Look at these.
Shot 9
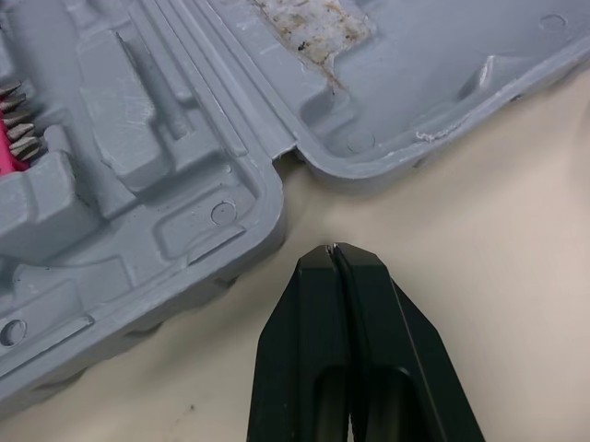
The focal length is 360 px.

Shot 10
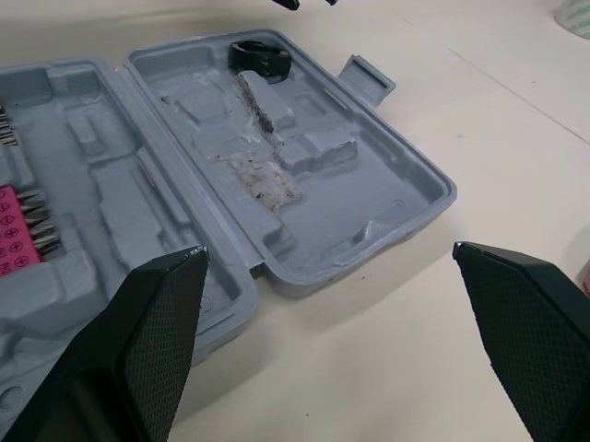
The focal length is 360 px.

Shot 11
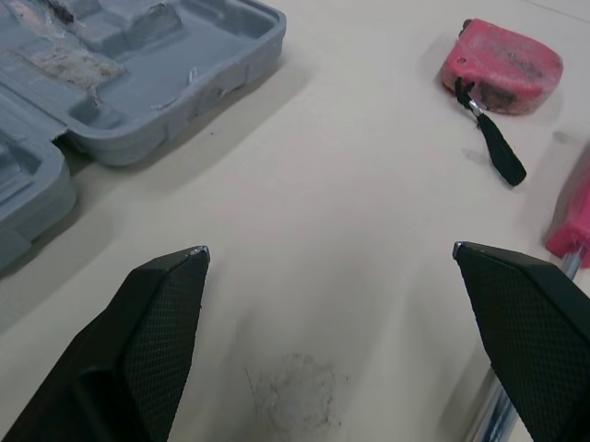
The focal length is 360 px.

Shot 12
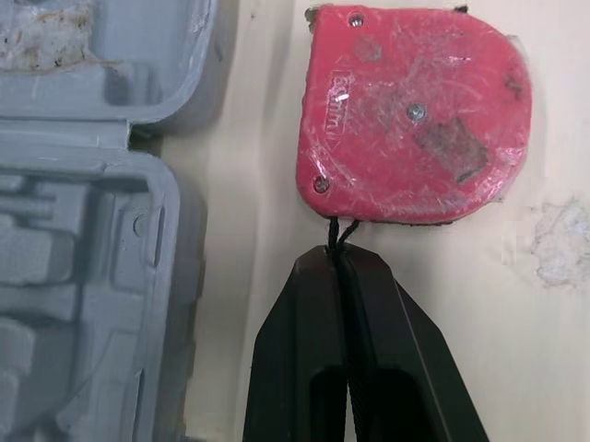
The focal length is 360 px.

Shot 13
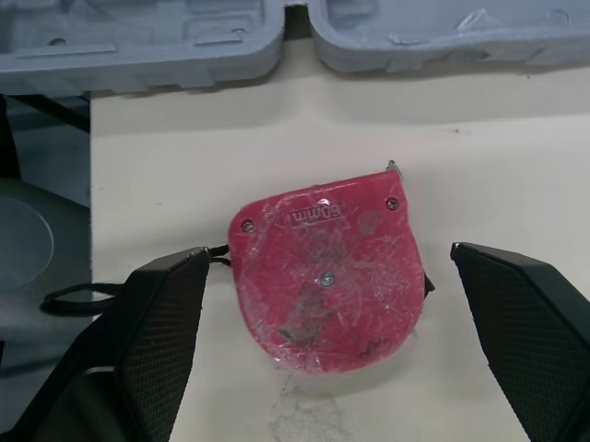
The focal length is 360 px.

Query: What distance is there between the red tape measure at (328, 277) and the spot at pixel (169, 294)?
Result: 49 millimeters
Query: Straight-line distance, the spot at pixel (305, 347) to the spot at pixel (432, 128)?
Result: 89 millimeters
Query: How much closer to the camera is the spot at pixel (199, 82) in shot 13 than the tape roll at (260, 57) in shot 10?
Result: 128 millimeters
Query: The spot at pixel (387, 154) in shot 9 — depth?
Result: 89 millimeters
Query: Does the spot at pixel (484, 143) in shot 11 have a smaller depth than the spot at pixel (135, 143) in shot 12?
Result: No
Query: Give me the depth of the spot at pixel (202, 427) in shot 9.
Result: 92 millimeters
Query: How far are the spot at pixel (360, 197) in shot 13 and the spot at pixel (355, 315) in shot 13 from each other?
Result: 35 millimeters
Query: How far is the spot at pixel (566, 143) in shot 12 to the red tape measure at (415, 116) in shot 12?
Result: 44 millimeters
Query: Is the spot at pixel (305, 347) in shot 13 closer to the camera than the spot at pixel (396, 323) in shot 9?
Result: No
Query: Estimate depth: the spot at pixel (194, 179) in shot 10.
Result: 178 millimeters
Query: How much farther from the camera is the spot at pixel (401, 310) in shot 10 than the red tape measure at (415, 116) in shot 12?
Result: 84 millimeters
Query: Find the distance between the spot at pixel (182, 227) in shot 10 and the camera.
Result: 163 millimeters
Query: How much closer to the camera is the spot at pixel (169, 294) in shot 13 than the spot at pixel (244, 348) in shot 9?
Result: 26 millimeters
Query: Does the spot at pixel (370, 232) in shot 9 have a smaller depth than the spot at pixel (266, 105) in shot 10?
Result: Yes
